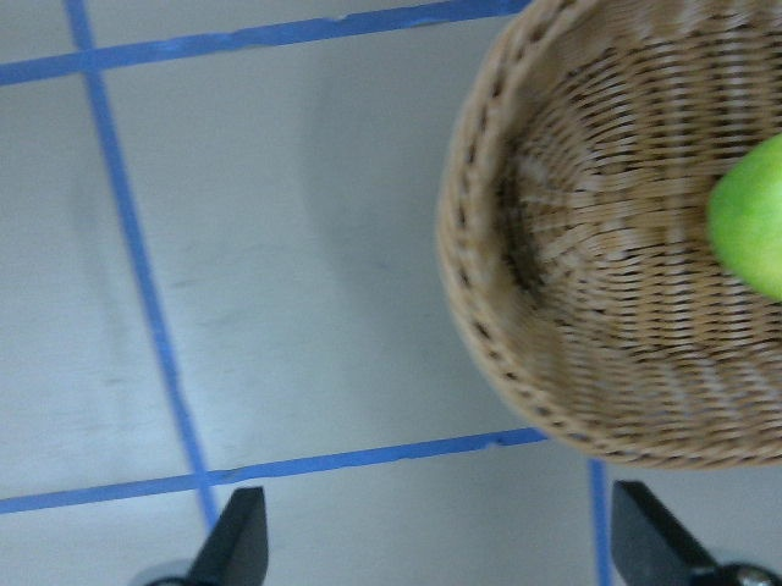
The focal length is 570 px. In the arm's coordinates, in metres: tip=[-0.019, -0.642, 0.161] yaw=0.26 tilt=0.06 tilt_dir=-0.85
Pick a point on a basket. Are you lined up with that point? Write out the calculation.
Basket: pixel (609, 112)
Spot straight below the gripper: (407, 348)
Offset right in the image: about 0.103 m
Offset up in the image: about 0.124 m
Image right, in the arm's axes = (cos(yaw), sin(yaw)) = (cos(0.26), sin(0.26)) = (0.966, 0.257)
Image up, in the arm's axes = (-sin(yaw), cos(yaw)) = (-0.257, 0.966)
Move = offset right * image right + offset up * image up = 0.103 * (0.966, 0.257) + 0.124 * (-0.257, 0.966) = (0.068, 0.146) m
New position = tip + move = (-0.019, -0.642) + (0.068, 0.146) = (0.049, -0.496) m
Length of the move = sqrt(0.068^2 + 0.146^2) = 0.161 m
Lined up (within 0.02 m)? 0.161 >= 0.02, so no
